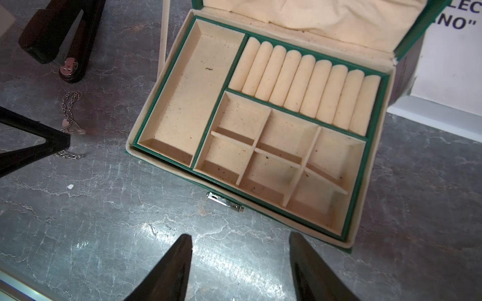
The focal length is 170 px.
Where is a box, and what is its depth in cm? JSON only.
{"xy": [288, 164], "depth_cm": 16.5}
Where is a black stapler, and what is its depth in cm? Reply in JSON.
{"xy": [57, 36], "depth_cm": 22.9}
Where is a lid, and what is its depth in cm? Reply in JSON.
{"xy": [384, 25], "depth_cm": 16.1}
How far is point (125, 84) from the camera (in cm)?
25.5
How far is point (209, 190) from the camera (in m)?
0.159
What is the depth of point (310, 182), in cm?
16.5
